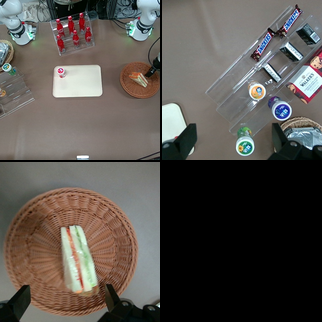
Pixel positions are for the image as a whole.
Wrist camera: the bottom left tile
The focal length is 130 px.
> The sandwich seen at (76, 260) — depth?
0.239 metres
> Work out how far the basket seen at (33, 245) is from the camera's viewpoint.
0.315 metres
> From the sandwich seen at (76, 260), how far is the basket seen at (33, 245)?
0.133 metres
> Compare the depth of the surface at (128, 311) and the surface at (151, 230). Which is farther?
The surface at (151, 230)
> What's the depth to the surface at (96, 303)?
0.318 metres
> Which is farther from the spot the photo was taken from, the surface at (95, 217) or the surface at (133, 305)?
The surface at (95, 217)
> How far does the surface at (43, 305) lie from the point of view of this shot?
0.306 metres
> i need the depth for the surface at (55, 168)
0.292 metres
